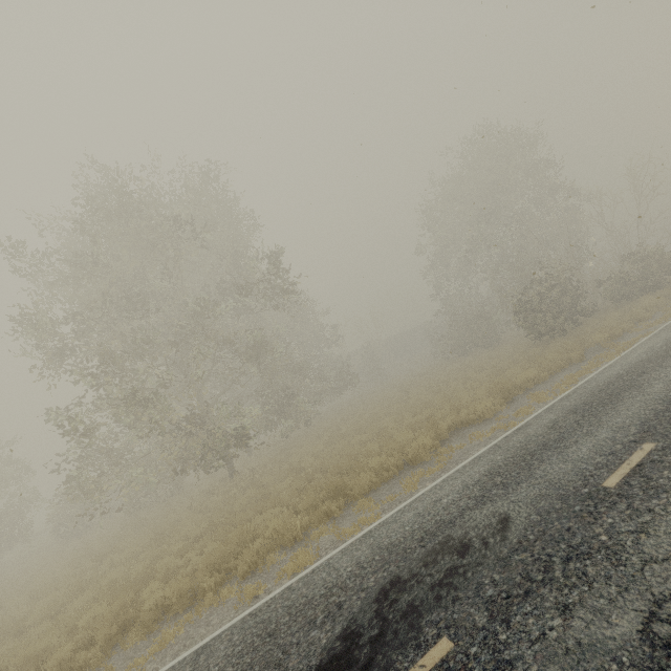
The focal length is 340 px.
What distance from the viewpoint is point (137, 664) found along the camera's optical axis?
629 centimetres

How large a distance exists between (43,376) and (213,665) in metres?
14.2

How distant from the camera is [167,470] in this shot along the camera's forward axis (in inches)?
877

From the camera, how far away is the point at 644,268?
874 inches

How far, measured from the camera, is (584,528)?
461 cm

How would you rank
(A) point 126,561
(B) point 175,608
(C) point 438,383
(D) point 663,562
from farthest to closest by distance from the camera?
(C) point 438,383 > (A) point 126,561 > (B) point 175,608 > (D) point 663,562

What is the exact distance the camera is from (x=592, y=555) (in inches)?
163

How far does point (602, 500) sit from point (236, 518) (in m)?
10.2

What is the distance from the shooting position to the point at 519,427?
31.0 feet

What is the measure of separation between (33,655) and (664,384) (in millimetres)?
15830

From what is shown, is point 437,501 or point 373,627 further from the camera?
point 437,501

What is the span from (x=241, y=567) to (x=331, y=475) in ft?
15.7

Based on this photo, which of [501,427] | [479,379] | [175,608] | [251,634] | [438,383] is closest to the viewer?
[251,634]

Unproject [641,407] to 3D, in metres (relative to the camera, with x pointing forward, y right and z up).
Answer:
(7.36, 6.71, -1.58)

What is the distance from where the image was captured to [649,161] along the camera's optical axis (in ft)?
75.6

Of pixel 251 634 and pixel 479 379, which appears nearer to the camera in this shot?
pixel 251 634

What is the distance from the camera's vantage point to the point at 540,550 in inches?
179

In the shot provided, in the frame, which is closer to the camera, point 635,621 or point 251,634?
point 635,621

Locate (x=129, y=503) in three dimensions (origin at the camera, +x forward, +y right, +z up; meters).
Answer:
(20.88, -12.82, -10.47)

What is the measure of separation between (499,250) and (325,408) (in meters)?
22.8

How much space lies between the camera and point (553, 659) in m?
3.19

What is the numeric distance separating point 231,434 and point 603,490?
14.4m
